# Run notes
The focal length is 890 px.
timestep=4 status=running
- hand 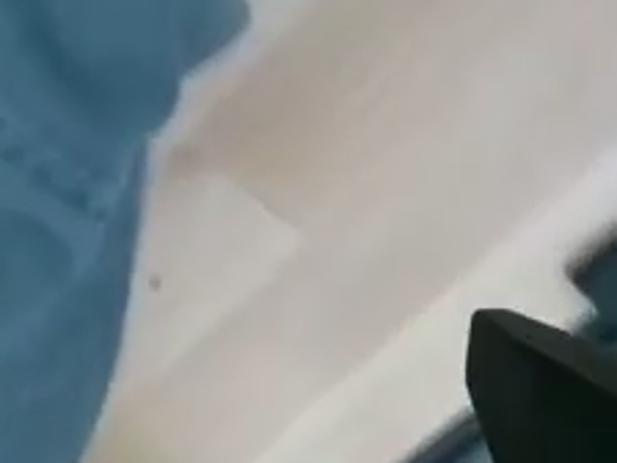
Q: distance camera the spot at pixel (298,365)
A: 279 mm
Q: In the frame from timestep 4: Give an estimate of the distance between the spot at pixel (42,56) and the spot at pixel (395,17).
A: 97 mm
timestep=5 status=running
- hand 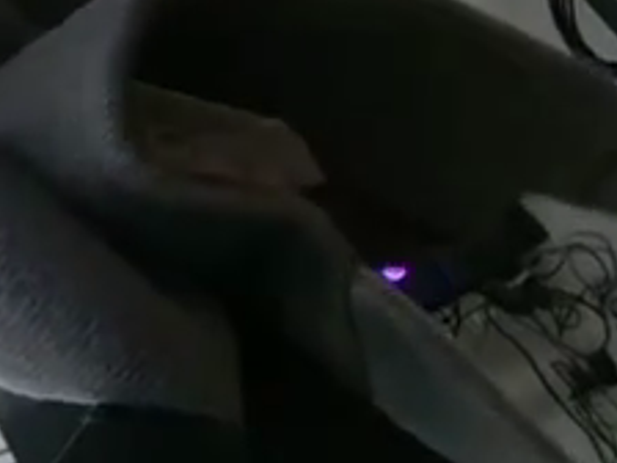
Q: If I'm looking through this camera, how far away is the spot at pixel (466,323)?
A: 2883 mm
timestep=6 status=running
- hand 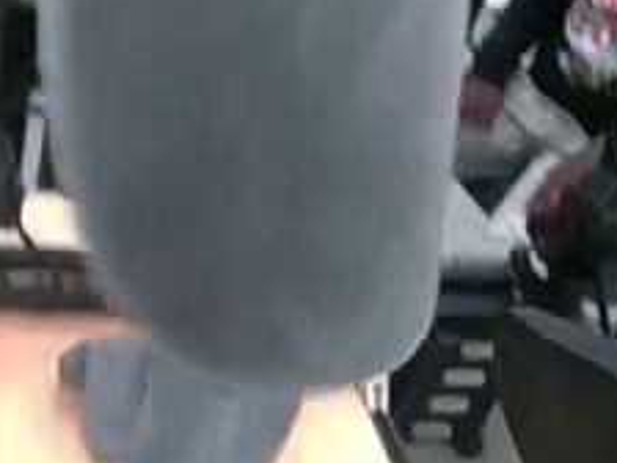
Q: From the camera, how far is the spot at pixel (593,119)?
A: 1828 mm
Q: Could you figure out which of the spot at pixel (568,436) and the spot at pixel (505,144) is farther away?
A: the spot at pixel (505,144)
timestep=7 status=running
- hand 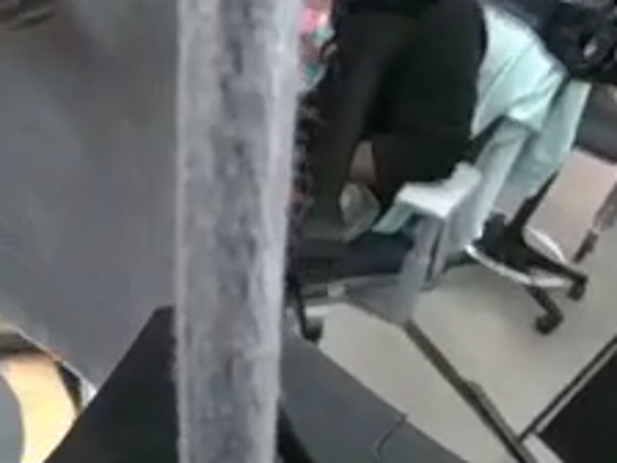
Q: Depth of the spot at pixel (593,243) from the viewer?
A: 3934 mm
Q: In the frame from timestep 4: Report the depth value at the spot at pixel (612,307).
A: 285 mm
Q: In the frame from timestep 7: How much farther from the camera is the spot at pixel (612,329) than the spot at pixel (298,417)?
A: 3406 mm
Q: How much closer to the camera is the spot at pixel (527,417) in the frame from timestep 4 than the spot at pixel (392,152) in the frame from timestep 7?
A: 1582 mm
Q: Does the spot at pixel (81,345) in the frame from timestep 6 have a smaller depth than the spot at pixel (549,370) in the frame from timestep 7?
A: yes
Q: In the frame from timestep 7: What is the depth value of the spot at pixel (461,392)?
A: 2745 mm
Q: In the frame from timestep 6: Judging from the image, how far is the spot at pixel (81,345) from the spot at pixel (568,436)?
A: 660 mm
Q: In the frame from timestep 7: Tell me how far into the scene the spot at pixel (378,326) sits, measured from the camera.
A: 2861 mm
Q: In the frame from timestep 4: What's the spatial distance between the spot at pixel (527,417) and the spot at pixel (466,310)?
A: 185 mm
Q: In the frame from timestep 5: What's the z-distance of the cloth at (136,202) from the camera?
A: 87 mm
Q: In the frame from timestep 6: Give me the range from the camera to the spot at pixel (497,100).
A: 1893 mm
